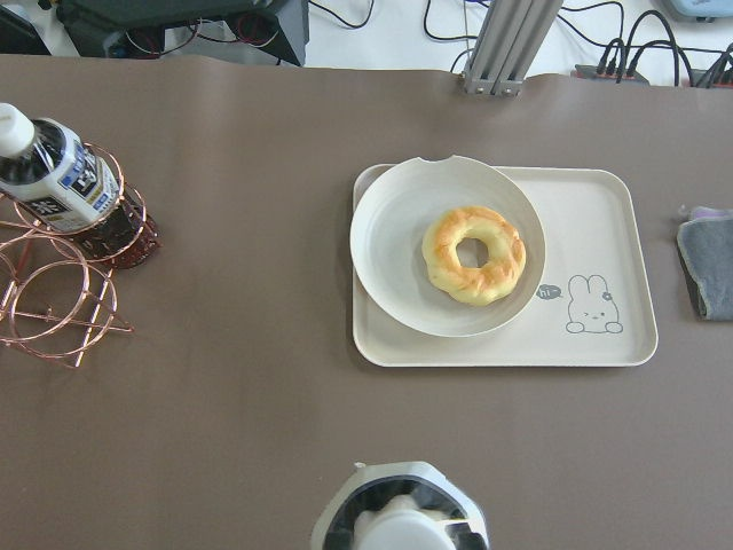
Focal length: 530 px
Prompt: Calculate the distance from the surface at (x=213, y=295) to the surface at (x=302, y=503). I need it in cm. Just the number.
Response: 21.3

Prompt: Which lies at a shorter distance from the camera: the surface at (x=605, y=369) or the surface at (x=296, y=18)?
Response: surface at (x=605, y=369)

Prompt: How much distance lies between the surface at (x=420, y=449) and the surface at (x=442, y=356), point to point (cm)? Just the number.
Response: 9.0

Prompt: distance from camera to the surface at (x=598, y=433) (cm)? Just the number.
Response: 51.0

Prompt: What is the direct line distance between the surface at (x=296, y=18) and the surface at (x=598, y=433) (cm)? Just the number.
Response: 58.7

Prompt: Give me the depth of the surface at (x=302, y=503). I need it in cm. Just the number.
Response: 46.9

